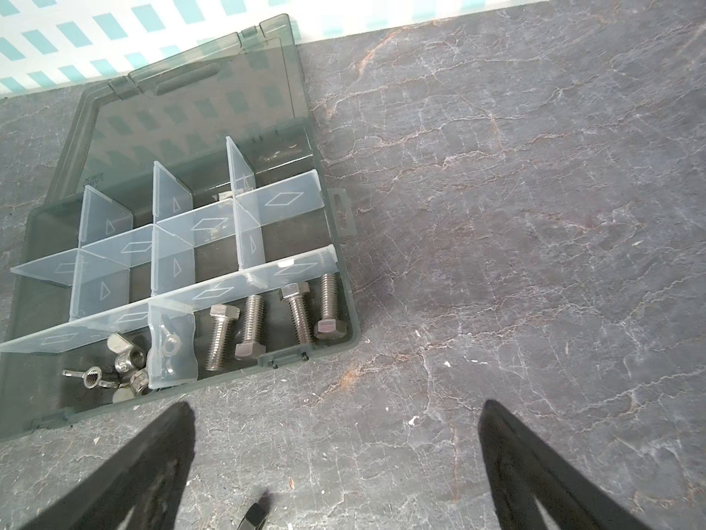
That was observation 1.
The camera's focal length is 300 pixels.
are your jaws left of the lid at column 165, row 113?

no

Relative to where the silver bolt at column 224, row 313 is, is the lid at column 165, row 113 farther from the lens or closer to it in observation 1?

farther

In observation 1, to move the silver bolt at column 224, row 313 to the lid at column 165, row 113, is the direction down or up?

up

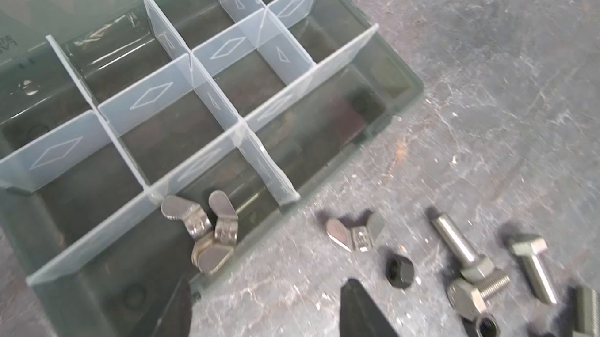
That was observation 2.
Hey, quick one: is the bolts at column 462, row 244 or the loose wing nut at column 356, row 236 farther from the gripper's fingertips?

the bolts

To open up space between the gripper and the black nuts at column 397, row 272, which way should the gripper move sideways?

left

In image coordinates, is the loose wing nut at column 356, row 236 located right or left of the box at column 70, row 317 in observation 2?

right

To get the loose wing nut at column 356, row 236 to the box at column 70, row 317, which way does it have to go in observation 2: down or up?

down

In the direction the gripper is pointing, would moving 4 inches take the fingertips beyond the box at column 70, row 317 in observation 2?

yes

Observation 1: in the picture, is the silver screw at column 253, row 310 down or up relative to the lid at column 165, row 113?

down

